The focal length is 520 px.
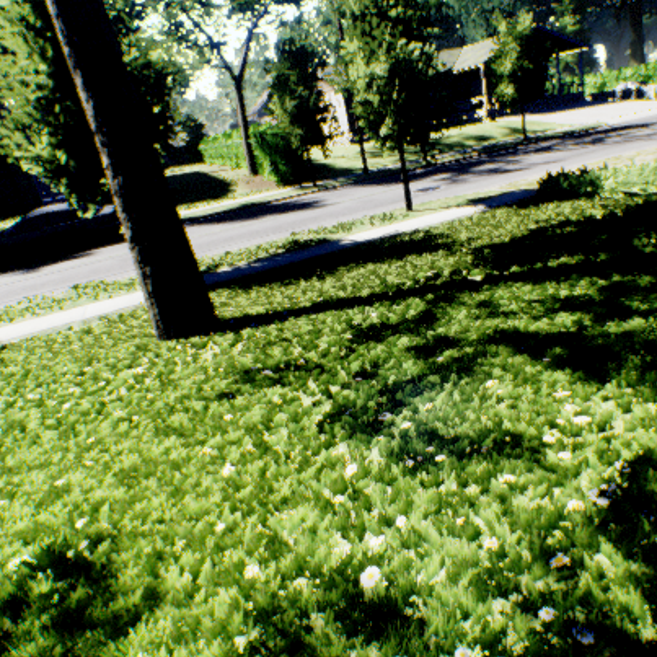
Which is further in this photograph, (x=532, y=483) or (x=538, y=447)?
(x=538, y=447)

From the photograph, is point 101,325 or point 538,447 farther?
point 101,325

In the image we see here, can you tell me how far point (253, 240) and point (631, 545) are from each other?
1474 centimetres

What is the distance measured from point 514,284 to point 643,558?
12.1ft

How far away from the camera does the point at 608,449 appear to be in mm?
2408

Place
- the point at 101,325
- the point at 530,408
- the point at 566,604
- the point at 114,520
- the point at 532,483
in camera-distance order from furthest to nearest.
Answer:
the point at 101,325 → the point at 114,520 → the point at 530,408 → the point at 532,483 → the point at 566,604

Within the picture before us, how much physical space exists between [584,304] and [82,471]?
3908 millimetres

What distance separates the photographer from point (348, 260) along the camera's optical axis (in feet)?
35.4

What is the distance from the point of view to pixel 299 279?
988cm

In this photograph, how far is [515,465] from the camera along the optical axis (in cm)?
240

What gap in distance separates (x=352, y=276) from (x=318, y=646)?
720cm

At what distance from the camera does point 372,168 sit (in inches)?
1135

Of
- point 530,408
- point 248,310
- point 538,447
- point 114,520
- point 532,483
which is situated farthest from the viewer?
point 248,310

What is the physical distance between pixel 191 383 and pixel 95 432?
907 millimetres

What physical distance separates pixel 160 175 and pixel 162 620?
5.90 metres

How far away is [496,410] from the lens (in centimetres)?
295

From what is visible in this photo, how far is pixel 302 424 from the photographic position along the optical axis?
357 centimetres

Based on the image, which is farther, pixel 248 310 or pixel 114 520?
pixel 248 310

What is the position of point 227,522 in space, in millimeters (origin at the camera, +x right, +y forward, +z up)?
(-485, 2745, -960)

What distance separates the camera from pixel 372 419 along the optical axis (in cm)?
323

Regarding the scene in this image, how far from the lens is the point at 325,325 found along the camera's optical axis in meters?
5.79

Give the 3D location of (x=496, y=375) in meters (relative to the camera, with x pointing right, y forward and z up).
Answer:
(1.13, 3.40, -0.31)

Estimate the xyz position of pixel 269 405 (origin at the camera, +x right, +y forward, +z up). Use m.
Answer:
(-0.42, 4.05, -0.57)
